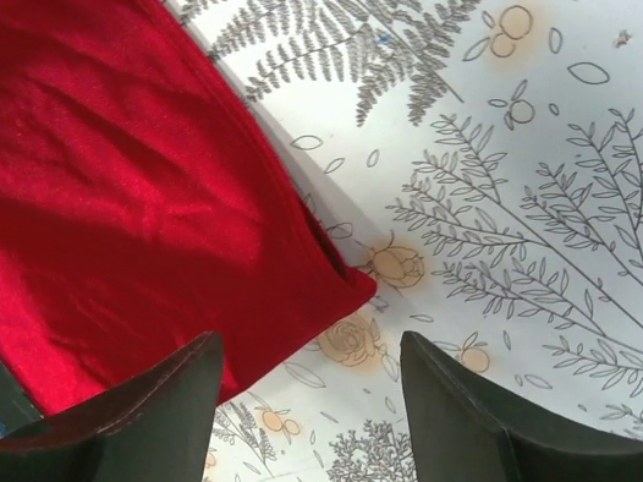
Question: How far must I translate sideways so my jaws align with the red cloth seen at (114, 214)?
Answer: left by 9.5 centimetres

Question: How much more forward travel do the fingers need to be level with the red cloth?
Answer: 9.1 centimetres

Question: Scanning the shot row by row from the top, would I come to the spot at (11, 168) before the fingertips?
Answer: yes

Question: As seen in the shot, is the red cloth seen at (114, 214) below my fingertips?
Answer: no

